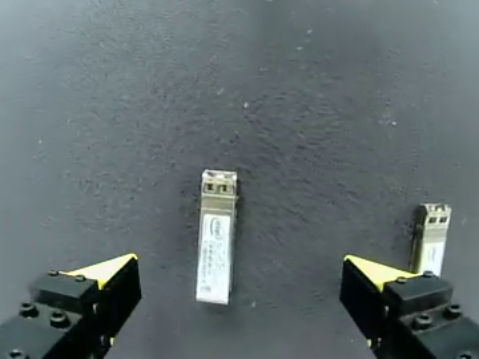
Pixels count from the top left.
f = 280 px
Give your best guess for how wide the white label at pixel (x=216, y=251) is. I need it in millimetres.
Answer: around 13mm
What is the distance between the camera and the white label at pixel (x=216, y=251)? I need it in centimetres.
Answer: around 10.9cm
